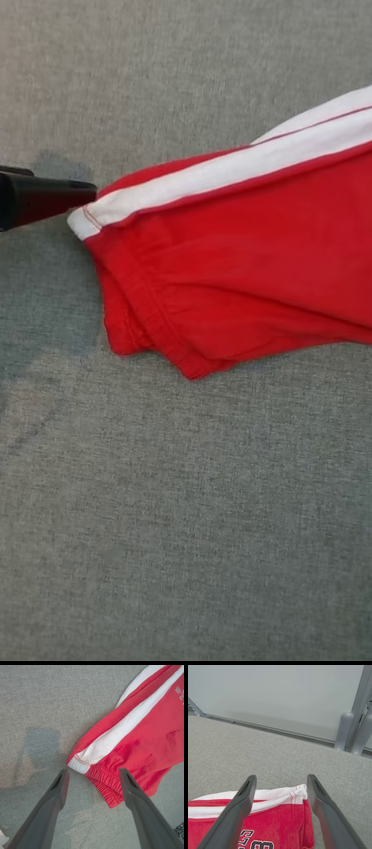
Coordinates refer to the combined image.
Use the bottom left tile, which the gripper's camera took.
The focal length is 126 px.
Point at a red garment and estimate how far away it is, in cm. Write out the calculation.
Pixel: (151, 731)
Opposite edges: (118, 701), (181, 762)
Size in the image = sqrt((181 - 118)^2 + (762 - 701)^2) = 88 px
Actual size ≈ 15.1 cm
Distance from the camera = focal length * actual size / size in the image = 126 * 15.1 / 88 = 21.6 cm
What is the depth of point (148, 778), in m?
0.205
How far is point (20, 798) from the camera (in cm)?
15.1
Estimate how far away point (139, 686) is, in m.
0.201
